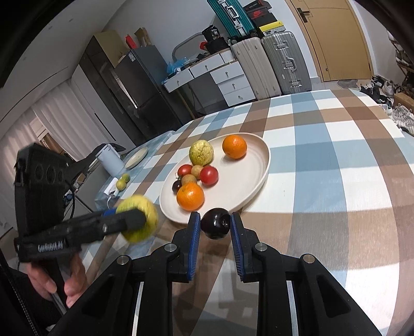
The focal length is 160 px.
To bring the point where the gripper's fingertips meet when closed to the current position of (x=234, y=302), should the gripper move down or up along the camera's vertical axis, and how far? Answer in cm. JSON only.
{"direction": "down", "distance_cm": 8.6}

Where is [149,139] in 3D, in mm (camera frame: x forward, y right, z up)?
(2982, -1322, 802)

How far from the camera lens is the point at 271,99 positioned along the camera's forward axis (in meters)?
0.435

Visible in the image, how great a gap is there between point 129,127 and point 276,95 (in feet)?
9.428

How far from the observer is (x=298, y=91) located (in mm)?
1412

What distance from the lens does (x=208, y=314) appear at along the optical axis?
11.9cm

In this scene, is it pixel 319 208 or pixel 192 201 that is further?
pixel 192 201

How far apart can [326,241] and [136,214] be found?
0.186m

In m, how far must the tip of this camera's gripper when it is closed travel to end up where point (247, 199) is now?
0.069

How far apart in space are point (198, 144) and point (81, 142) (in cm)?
379.4

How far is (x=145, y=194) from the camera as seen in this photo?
37.5cm

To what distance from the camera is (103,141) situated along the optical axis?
3040 mm

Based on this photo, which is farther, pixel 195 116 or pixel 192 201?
pixel 195 116

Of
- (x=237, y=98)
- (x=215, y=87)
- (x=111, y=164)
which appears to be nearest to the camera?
(x=111, y=164)

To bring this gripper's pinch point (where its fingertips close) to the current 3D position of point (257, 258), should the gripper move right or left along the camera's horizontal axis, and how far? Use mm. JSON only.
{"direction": "right", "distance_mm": 21}

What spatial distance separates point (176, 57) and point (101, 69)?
1552mm

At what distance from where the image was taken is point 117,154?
3.744 ft

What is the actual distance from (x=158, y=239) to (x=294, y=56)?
1882mm

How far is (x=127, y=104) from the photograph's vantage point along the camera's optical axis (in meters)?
2.419

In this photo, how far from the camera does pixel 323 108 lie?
276mm

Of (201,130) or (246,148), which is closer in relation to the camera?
(246,148)

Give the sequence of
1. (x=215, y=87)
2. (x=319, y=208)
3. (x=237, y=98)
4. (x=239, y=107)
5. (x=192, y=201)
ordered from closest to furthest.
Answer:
(x=319, y=208), (x=192, y=201), (x=239, y=107), (x=237, y=98), (x=215, y=87)

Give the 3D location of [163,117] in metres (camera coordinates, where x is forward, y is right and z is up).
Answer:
(2.433, -0.853, 1.020)

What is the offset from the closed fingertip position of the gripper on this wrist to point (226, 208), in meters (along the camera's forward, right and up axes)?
(0.087, 0.016, -0.005)

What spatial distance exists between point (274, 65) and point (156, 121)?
82.10 inches

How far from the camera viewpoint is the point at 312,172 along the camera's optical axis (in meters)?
0.188

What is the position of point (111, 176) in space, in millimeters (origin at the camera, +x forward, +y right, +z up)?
(1140, -869, 16)
